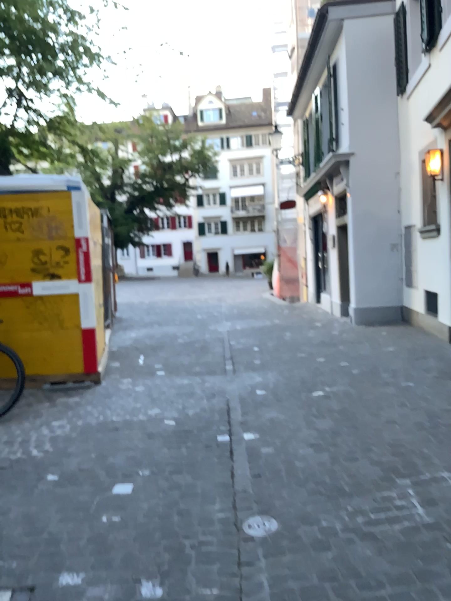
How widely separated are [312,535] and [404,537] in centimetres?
41

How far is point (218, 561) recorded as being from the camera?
2.25 meters

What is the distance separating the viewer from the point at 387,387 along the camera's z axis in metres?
4.77

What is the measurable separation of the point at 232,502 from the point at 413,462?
1135 mm

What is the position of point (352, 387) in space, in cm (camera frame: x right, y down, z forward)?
(123, 90, 489)

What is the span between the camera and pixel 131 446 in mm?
3789

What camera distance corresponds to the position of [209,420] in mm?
4332

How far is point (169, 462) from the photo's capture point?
11.3 feet

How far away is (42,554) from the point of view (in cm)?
235

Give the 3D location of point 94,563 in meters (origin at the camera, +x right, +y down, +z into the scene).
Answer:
(-0.58, 1.20, 2.26)

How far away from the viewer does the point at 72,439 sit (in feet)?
13.1

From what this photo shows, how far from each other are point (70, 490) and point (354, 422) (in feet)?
6.95

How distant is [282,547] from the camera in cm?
232

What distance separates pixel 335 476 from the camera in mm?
2982

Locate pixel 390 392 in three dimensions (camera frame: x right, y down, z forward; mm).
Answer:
(1504, 893, 4609)
